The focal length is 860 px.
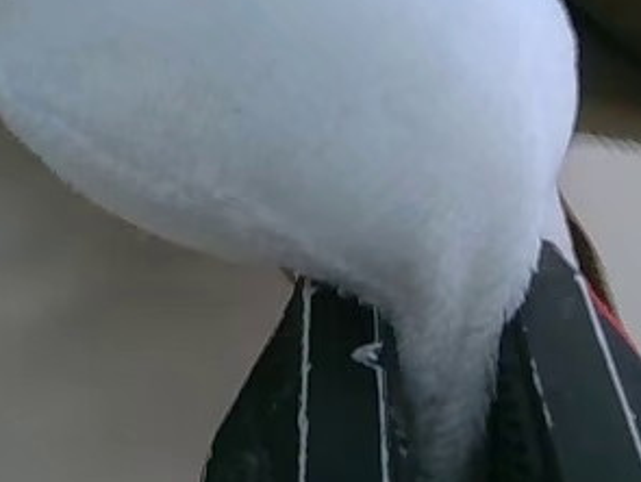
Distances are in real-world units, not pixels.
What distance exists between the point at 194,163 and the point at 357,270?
16mm

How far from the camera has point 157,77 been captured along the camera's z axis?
70 millimetres

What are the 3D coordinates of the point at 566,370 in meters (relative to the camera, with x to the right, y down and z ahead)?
(0.018, 0.010, 0.065)

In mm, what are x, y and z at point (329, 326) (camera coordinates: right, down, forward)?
(1, 6, 67)

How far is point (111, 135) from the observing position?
2.82 inches

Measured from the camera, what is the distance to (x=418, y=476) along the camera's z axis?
0.070 m

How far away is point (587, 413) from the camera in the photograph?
64 mm

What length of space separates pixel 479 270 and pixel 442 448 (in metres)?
0.015

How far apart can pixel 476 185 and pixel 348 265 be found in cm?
1.2

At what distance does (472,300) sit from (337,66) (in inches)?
0.83

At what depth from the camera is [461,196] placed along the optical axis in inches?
2.60

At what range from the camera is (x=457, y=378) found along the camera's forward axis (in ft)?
0.225

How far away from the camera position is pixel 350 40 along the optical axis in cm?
6.7

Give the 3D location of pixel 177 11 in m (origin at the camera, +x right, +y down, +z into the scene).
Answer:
(-0.012, -0.019, 0.071)

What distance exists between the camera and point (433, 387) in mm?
69

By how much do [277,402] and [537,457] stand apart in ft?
0.064

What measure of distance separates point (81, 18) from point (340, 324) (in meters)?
0.035

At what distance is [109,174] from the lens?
73 millimetres
